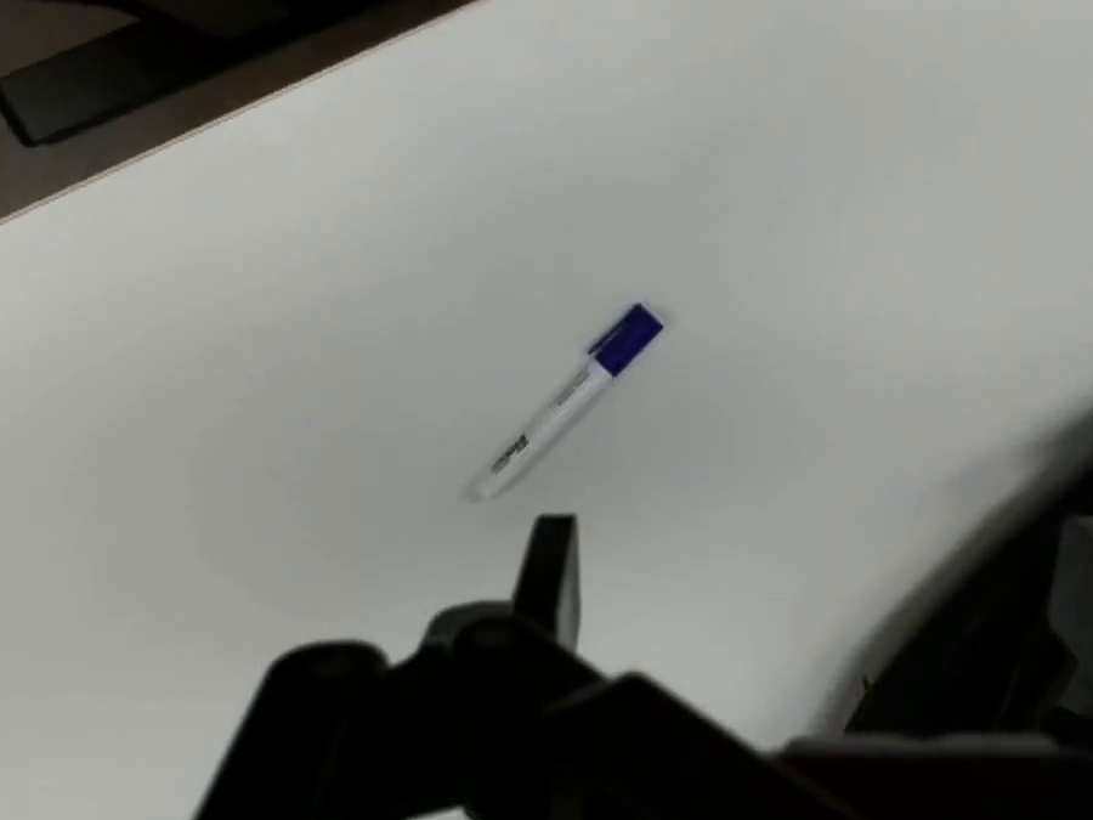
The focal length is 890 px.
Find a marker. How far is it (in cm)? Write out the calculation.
Location: (636, 326)
Edge pixels: (475, 496), (650, 313)
Apparent size = sqrt((650 - 475)^2 + (496 - 313)^2) = 253 px
True size ≈ 13.8 cm
Depth = focal length * true size / apparent size = 890 * 13.8 / 253 = 48.5 cm
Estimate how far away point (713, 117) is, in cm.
45.2
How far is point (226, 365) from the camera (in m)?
0.438
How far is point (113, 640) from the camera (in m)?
0.470
